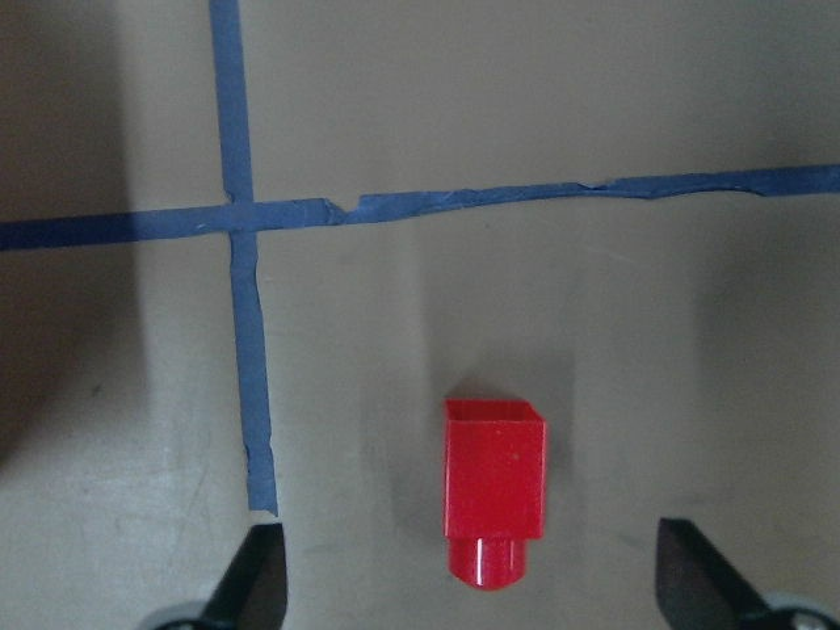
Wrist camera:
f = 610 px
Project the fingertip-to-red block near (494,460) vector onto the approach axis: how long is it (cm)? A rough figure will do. 3 cm
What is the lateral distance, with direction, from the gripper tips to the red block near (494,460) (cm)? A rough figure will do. right: 1 cm
